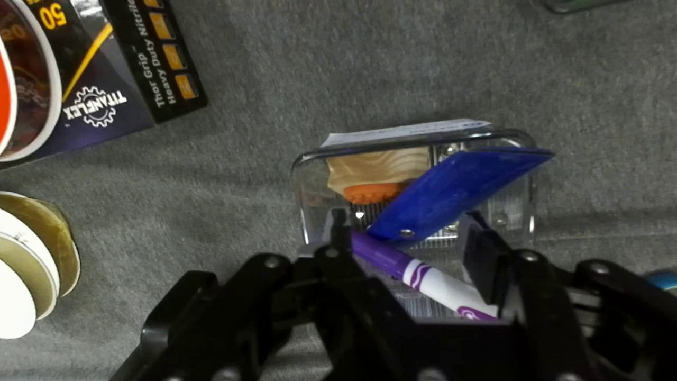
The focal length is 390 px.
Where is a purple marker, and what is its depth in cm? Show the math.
Location: (442, 287)
Endpoints: (415, 289), (429, 265)
Span in pixels = sqrt((429 - 415)^2 + (289 - 265)^2) = 28 px
True span ≈ 1.4 cm
Distance from the camera = focal length * true span / span in pixels = 390 * 1.4 / 28 = 19.5 cm
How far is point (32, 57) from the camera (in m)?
0.185
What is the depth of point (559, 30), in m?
0.203
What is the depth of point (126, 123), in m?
0.200
